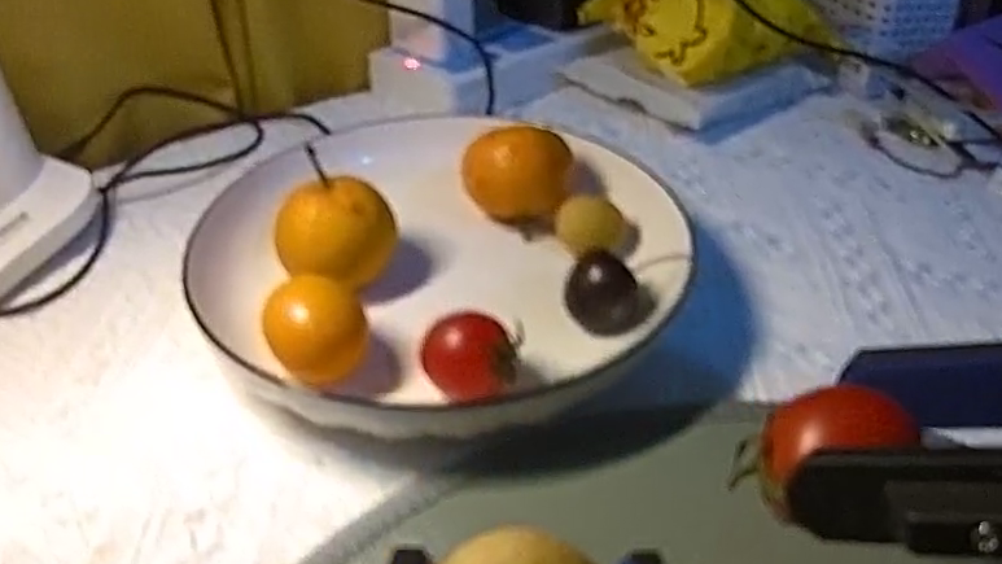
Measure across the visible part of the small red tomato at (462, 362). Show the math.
True size ≈ 2.6 cm
Edges: (435, 386), (504, 326)
Apparent size = √((504 - 435)² + (386 - 326)²) = 91 px
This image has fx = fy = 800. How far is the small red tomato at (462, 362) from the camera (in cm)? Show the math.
Distance from the camera = focal length × true size / apparent size = 800 × 2.6 / 91 = 22.9 cm
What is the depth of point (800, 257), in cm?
30.8
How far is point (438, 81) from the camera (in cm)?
37.3
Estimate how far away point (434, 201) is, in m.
0.32
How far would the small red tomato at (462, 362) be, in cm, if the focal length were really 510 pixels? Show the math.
Distance from the camera = focal length × true size / apparent size = 510 × 2.6 / 91 = 14.6 cm
